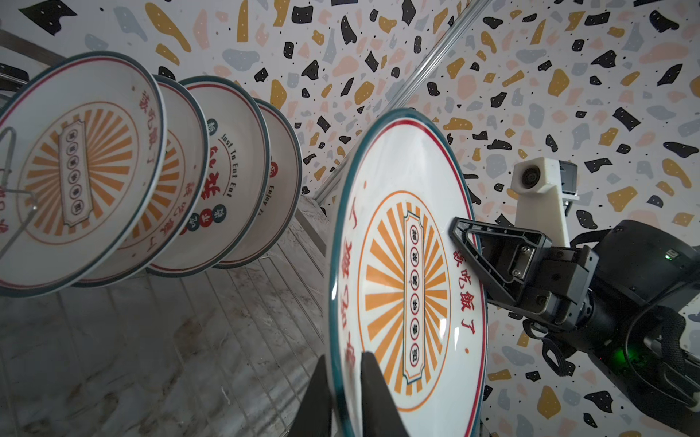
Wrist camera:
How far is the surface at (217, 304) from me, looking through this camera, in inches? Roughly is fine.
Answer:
Its depth is about 12 inches.
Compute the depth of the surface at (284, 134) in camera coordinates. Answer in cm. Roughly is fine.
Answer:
Its depth is about 28 centimetres.
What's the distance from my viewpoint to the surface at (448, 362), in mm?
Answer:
About 181 millimetres.
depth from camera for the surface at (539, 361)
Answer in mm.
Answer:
It's roughly 583 millimetres from the lens.
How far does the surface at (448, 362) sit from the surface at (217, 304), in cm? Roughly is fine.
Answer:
Roughly 27 centimetres.
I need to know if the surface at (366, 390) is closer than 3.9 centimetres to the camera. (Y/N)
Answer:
N
